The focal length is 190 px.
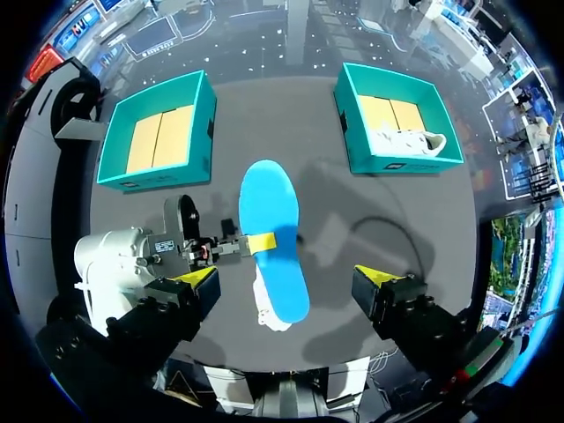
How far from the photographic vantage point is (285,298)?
24.9cm

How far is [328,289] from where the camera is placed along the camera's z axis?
0.458m

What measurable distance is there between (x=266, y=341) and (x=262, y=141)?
0.581 meters

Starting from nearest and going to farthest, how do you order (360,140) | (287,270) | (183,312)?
(183,312), (287,270), (360,140)

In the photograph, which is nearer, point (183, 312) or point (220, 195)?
point (183, 312)

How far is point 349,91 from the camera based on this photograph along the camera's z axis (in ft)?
1.343

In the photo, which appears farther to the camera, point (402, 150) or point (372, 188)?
point (372, 188)

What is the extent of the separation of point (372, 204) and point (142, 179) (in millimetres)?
641

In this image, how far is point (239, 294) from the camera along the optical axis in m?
0.451

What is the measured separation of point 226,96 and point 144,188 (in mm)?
404

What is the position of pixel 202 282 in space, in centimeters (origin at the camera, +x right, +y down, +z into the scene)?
(-4.2, 4.0, 8.2)

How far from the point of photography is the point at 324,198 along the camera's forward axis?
1.611ft

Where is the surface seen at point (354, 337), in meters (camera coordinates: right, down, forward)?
(0.210, 0.412, 0.433)

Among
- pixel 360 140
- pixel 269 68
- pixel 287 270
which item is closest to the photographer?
pixel 287 270

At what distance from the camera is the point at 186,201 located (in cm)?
23.5

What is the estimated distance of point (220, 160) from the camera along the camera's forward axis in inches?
19.74

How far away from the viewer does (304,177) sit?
498mm

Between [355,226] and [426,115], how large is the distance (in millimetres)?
520

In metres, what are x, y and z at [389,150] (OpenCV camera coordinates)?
(0.277, -0.142, 0.435)

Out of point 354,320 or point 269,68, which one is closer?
point 354,320

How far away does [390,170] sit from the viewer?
0.471 metres

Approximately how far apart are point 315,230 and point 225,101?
49.3 cm

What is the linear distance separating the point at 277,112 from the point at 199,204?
356 millimetres
